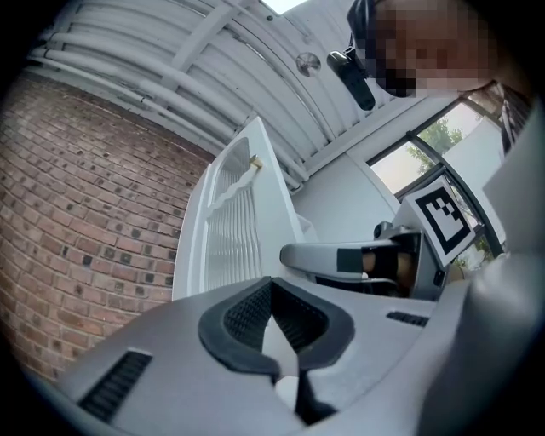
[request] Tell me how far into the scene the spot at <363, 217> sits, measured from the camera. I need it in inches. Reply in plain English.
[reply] The range from the camera to the spot at <363, 217> is 47.6 inches.
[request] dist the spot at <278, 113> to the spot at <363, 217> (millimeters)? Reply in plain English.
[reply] From the spot at <278, 113> to the spot at <363, 217> it is 1487 millimeters.
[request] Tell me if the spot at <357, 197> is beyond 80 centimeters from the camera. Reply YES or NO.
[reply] YES.
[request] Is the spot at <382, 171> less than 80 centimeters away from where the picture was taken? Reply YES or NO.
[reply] NO.
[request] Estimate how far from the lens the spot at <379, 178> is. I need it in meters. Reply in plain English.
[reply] The spot at <379, 178> is at a depth of 1.180 meters.
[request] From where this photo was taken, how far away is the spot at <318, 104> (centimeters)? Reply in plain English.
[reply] The distance between the lens and the spot at <318, 104> is 117.0 centimeters.
